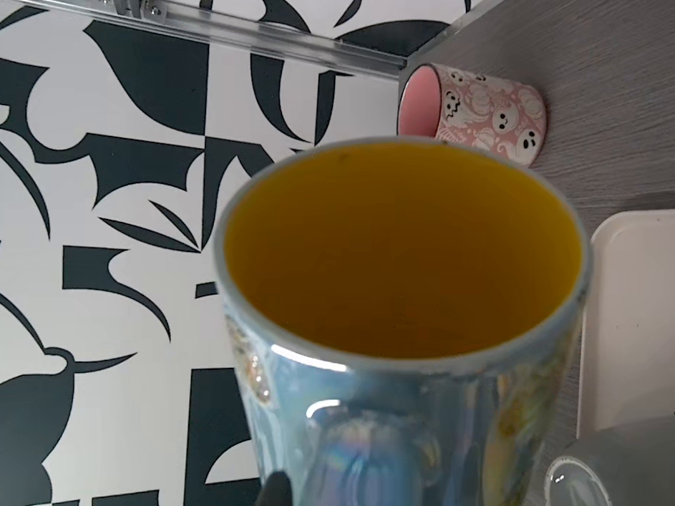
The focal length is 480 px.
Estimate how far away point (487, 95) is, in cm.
42.2
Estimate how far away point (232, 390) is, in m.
0.739
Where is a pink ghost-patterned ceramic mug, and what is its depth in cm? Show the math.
Location: (487, 112)
Edge pixels: (402, 94), (545, 129)
Apparent size = sqrt((545 - 402)**2 + (129 - 94)**2) = 147 px
Physical size ~ 13.5 cm
Depth = focal length * physical size / apparent size = 480 * 13.5 / 147 = 44.1 cm
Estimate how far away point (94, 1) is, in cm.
62.9
